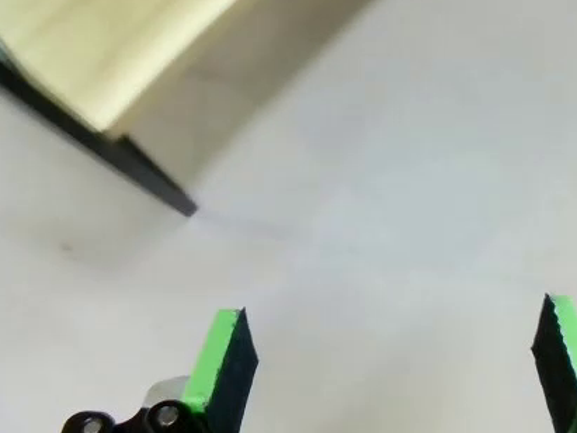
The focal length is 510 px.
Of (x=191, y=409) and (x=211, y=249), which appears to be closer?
(x=191, y=409)

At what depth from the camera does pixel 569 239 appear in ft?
1.112

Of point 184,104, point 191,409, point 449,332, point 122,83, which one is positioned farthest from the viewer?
point 184,104

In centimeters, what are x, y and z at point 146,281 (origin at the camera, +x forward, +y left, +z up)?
(35.8, 10.4, -4.8)

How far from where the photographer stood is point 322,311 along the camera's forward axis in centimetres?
34.7

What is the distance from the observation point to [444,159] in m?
0.355

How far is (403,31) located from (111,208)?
264 millimetres

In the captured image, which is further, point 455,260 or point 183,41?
point 455,260

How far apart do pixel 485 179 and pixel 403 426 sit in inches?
7.43

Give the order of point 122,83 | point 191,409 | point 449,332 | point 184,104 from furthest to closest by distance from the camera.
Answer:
point 184,104
point 449,332
point 122,83
point 191,409

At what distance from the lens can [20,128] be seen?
38.3 cm

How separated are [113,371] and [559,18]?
0.457 m

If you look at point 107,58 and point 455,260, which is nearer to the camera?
point 107,58

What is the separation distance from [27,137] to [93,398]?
0.703 feet

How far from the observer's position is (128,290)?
35.8 cm

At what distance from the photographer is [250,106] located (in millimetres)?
372

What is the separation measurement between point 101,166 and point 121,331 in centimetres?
12.5

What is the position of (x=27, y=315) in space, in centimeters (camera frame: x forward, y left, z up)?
(36.0, 20.7, -8.0)

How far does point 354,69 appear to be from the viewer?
0.370 m

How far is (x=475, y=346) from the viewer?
0.335 metres

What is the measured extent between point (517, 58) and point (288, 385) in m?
0.305

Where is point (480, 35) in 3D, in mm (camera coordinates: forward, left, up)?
(366, -152, 144)

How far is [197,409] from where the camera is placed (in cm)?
10.1
